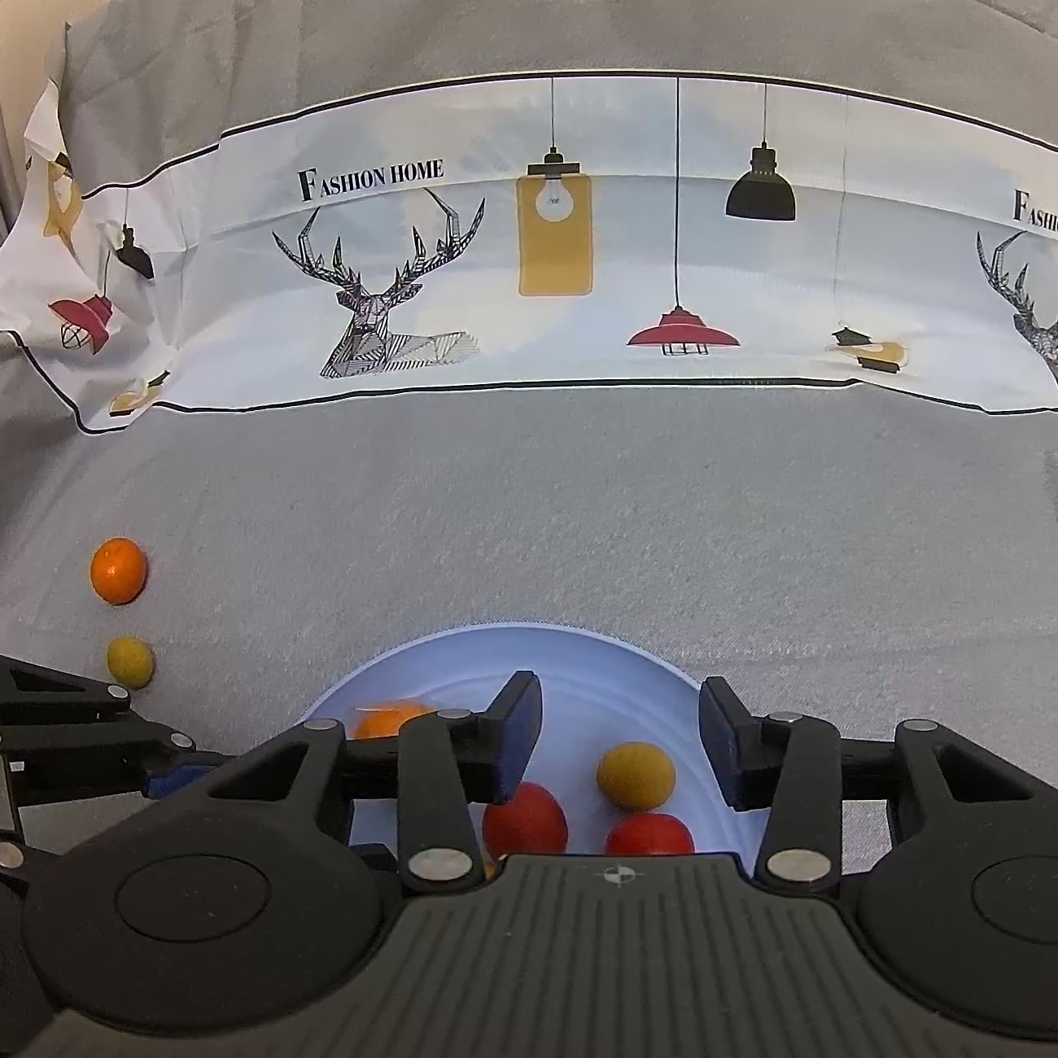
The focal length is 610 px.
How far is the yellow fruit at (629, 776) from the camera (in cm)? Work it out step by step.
Physical size ~ 2.9 cm
Edges: (596, 776), (675, 776)
Apparent size = 675 - 596 = 79 px
Distance = focal length * physical size / apparent size = 610 * 2.9 / 79 = 22.4 cm
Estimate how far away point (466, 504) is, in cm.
33.2
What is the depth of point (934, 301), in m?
0.472
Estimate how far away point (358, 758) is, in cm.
8.7
